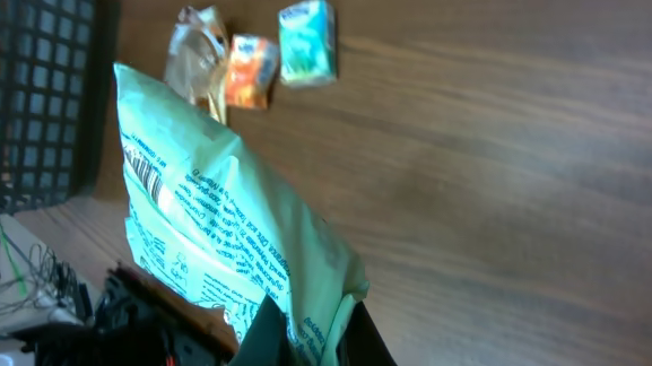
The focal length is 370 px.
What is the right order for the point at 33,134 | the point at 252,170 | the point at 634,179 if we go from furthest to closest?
the point at 33,134
the point at 634,179
the point at 252,170

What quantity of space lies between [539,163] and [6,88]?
60.0 centimetres

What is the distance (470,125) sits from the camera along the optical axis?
0.957ft

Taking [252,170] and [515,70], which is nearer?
[252,170]

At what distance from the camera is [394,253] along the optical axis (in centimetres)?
32.5

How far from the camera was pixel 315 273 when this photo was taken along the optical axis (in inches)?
3.21

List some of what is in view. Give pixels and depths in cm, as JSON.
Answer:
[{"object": "green packet", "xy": [217, 238], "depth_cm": 9.2}, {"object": "barcode", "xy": [142, 171], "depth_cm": 9.8}]

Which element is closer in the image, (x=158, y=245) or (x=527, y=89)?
(x=158, y=245)

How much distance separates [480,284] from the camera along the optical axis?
0.288 metres

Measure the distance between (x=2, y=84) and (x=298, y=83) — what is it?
0.389 m

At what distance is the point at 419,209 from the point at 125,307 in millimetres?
402

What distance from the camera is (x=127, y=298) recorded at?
1.602 feet

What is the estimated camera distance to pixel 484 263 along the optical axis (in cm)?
28.7

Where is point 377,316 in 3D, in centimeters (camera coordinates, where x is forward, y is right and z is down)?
(33.3, 4.7, 12.1)

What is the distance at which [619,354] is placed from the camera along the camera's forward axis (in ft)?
0.800

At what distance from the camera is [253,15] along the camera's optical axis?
0.412 metres

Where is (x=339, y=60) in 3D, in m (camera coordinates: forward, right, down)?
(0.354, 0.013, -0.119)

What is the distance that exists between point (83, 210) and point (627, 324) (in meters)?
0.717
